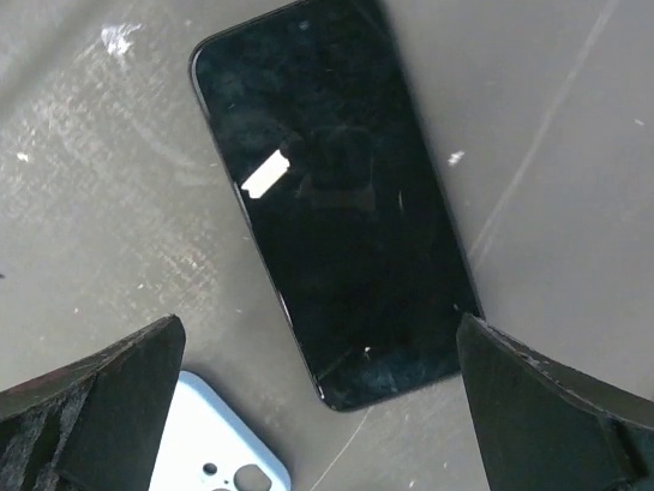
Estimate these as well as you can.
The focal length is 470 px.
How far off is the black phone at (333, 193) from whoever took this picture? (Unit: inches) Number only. 7
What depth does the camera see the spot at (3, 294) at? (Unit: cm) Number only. 18
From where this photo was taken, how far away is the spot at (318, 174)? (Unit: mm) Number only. 169
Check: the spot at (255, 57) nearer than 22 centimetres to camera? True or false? true
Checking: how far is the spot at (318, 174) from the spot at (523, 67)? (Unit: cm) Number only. 8
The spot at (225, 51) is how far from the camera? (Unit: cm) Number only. 16
